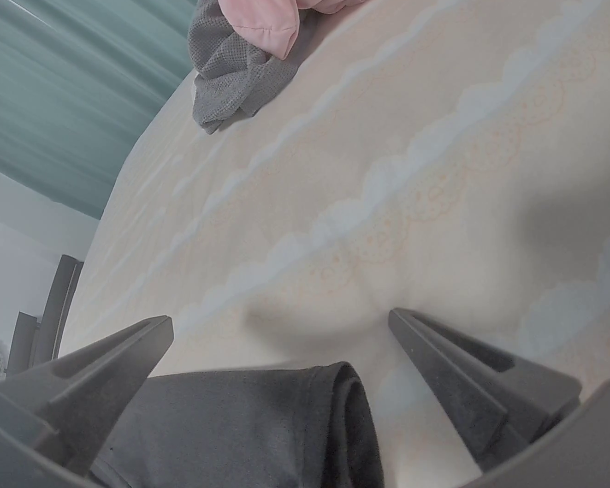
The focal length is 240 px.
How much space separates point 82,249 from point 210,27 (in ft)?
8.699

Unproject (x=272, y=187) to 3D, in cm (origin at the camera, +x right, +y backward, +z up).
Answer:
(-1.9, -13.9, 3.3)

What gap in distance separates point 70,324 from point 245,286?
2.915 ft

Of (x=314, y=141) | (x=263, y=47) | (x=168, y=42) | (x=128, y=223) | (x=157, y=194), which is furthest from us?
(x=168, y=42)

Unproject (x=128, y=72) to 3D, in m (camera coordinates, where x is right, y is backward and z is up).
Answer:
(-1.043, -0.947, 0.990)

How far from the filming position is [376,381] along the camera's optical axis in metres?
0.074

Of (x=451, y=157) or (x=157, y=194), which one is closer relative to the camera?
(x=451, y=157)

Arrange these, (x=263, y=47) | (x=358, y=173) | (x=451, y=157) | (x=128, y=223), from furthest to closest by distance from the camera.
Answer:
(x=128, y=223) > (x=263, y=47) > (x=358, y=173) > (x=451, y=157)

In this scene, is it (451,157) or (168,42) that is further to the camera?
(168,42)

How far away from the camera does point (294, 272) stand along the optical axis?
4.29 inches

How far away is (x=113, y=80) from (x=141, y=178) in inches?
49.31

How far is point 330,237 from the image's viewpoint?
103mm

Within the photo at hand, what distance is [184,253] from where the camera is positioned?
0.592ft

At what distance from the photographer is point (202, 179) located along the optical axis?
21.0 cm

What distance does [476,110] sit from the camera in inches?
3.00

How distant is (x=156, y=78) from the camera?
1.036 meters

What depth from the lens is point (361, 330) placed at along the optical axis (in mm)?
83

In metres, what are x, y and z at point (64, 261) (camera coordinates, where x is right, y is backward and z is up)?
(-2.206, -1.584, -0.271)

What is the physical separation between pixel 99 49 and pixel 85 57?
0.403 feet

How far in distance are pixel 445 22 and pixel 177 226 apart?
0.264 metres

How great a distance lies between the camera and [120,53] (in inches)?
32.76

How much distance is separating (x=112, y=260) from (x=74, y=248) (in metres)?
2.283

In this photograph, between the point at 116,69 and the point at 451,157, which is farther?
the point at 116,69
